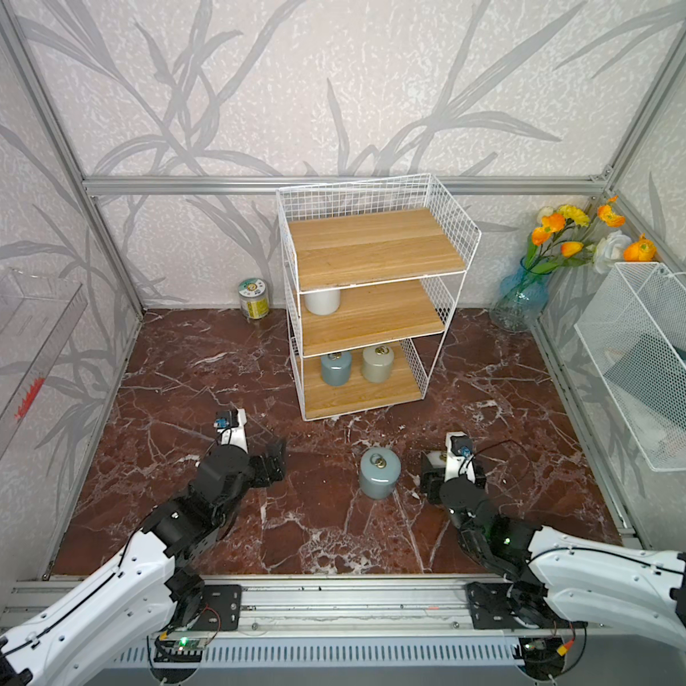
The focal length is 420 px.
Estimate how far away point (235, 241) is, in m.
1.106
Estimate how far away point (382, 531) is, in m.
0.836
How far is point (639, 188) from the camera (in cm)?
89.7
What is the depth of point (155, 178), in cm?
95.6
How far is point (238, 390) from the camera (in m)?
1.056
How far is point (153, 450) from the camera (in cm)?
95.1
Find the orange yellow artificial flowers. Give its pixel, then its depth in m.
(565, 235), 1.051 m
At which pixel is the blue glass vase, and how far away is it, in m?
(519, 302), 1.128 m
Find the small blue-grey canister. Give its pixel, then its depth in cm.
(336, 365), 99.9 cm
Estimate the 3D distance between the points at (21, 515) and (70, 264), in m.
0.530
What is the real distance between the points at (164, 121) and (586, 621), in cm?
114.0
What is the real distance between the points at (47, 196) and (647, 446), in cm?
124.3
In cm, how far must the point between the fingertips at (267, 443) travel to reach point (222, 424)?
14.9
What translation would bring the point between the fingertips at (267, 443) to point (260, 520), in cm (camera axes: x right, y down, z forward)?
-1.8, 16.4, 3.4
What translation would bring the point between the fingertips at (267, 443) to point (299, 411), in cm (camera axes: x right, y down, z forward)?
5.4, -3.2, 18.1
